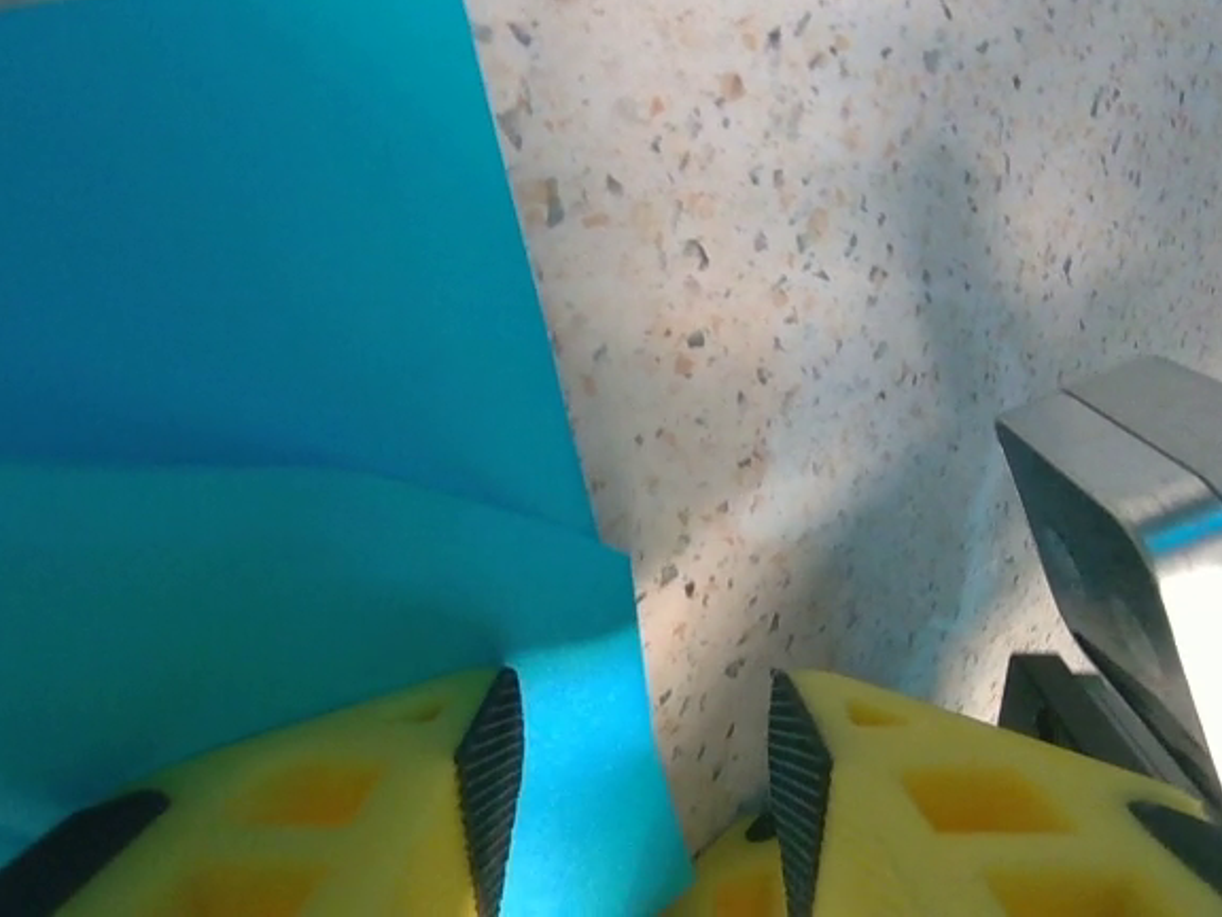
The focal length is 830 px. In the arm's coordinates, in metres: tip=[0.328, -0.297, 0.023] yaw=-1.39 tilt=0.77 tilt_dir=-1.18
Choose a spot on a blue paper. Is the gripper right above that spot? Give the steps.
Blue paper: at (158, 614)
Going straight down, the gripper lands at: (587, 670)
Error right in the picture ≈ -0.043 m
Error up in the picture ≈ 0.026 m
Picture right, in the arm's axes = (cos(yaw), sin(yaw)) = (cos(-1.39), sin(-1.39)) = (0.180, -0.984)
Picture up, in the arm's axes = (-sin(yaw), cos(yaw)) = (0.984, 0.180)
Move = error right * picture right + error up * picture up = -0.043 * (0.180, -0.984) + 0.026 * (0.984, 0.180) = (0.018, 0.047) m
New position = tip + move = (0.328, -0.297) + (0.018, 0.047) = (0.346, -0.250) m
Length of the move = sqrt(0.018^2 + 0.047^2) = 0.050 m
Lined up (within 0.02 m)? 0.050 >= 0.02, so no
